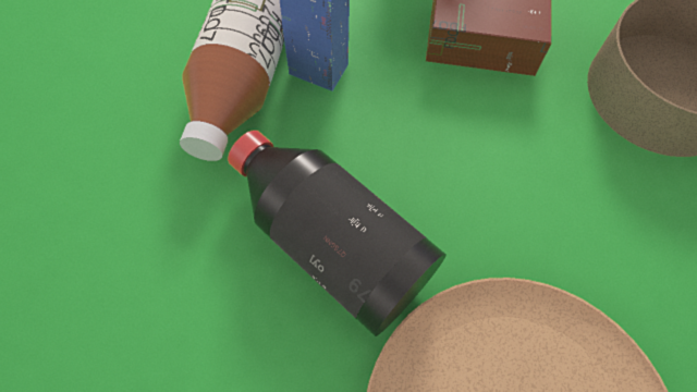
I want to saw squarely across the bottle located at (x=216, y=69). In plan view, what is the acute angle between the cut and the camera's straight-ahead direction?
79 deg

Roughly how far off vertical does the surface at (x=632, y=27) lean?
0 deg

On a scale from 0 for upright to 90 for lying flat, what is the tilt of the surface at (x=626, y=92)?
0 deg

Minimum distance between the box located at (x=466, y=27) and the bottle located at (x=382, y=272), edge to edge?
13.8 centimeters

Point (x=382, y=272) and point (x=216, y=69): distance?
18.3 centimeters

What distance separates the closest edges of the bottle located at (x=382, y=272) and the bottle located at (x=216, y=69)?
1.0 centimeters

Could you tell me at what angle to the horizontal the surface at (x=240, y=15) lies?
8 deg

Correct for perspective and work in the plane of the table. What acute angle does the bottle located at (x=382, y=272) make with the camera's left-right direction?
43 deg

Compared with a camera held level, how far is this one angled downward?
64 deg

